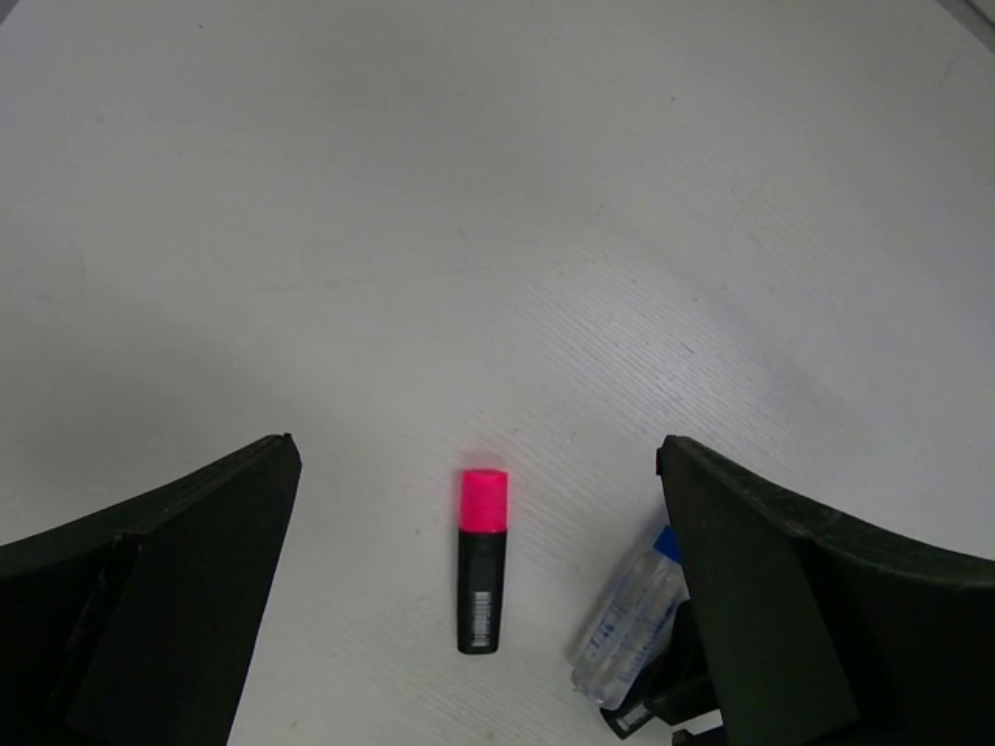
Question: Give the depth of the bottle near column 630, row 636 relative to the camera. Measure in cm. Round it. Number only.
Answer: 35

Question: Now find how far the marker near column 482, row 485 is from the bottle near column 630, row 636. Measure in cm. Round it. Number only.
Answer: 12

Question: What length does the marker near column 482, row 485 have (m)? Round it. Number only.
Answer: 0.10

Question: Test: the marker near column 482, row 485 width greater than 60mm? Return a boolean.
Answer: False

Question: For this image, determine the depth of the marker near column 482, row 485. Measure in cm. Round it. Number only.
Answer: 34

